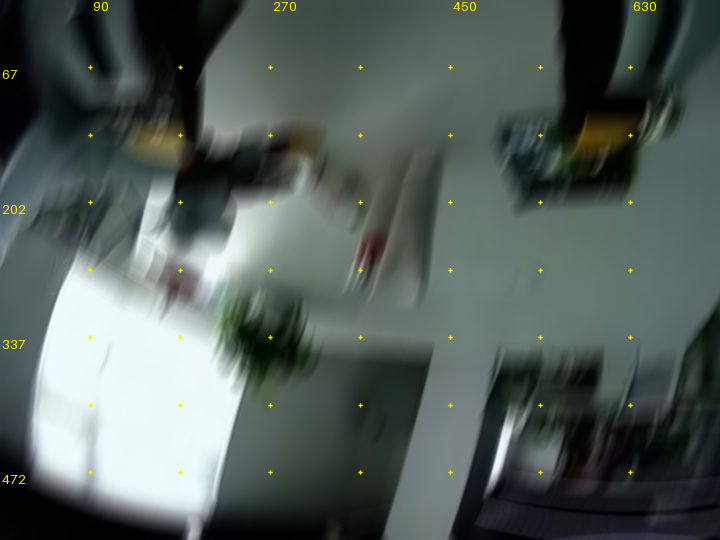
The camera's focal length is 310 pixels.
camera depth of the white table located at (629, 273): 0.371 m
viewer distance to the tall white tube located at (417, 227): 0.284 m
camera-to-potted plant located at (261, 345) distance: 1.003 m
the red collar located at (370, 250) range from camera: 0.322 m
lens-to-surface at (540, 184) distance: 0.306 m
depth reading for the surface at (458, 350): 1.076 m
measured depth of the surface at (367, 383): 3.387 m
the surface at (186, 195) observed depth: 0.280 m
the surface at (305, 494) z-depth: 2.618 m
